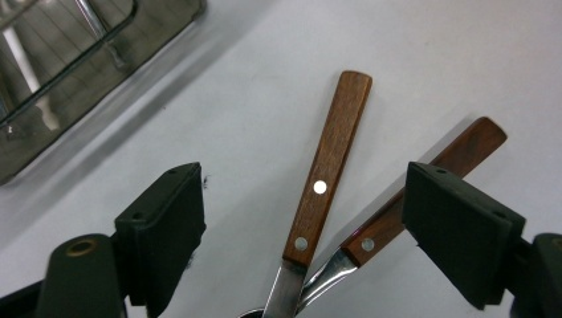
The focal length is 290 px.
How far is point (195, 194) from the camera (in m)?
0.09
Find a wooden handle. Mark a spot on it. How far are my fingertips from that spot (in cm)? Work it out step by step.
Where the fingertips would meet: pixel (305, 178), depth: about 11.4 cm
Wooden handle: pixel (354, 84), depth: about 14.2 cm
Forward = object depth - fingertip depth = 14.2 - 11.4 = 2.8 cm
Right of the fingertips: about 2.7 cm
Down from the fingertips: about -4.5 cm
Straight-line distance = sqrt(forward^2 + right^2 + down^2) = sqrt(2.8^2 + 2.7^2 + (-4.5)^2) = 5.9 cm
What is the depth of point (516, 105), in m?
0.15
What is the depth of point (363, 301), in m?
0.14
